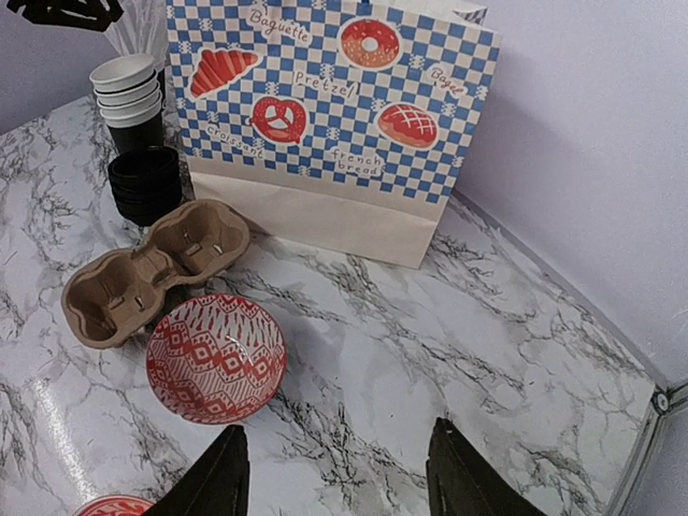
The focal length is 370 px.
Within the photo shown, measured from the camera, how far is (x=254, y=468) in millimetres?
275

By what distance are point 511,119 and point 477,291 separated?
0.234m

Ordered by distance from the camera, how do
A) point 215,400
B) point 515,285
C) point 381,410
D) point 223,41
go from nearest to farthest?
1. point 223,41
2. point 215,400
3. point 381,410
4. point 515,285

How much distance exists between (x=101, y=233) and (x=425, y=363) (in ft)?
1.373

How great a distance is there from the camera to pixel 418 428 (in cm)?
31.5

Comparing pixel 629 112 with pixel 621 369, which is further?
pixel 621 369

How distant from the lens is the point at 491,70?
0.817ft

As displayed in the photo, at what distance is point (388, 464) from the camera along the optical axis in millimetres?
291

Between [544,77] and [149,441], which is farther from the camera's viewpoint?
[544,77]

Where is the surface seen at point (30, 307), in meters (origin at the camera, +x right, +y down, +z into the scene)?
(-0.357, 0.061, 0.329)

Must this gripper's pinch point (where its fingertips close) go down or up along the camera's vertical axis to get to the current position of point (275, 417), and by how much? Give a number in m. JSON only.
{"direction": "down", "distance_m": 0.093}

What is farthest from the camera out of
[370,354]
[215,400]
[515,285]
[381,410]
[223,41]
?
[515,285]

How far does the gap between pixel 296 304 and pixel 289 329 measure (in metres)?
0.030

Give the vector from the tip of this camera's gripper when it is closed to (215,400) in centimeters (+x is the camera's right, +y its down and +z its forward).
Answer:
(-10.6, 7.5, 20.4)

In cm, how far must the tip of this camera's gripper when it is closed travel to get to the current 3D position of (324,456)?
23.2

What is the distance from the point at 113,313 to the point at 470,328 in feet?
1.285

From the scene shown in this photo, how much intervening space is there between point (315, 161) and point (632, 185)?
0.376 metres

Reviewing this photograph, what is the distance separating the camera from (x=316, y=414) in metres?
0.314

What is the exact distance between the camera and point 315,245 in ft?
1.440

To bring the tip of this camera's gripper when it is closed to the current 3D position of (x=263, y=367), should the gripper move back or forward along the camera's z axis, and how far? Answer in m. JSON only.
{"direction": "forward", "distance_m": 0.225}

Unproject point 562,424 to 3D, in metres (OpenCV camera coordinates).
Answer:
(0.248, 0.183, 0.323)

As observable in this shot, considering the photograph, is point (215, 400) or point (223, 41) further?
point (215, 400)

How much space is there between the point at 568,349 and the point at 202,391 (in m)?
0.413

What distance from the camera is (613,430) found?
1.041ft

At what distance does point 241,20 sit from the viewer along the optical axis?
25.3cm

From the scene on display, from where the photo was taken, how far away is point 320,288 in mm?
403

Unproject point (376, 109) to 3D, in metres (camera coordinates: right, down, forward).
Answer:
(0.036, -0.125, 0.300)
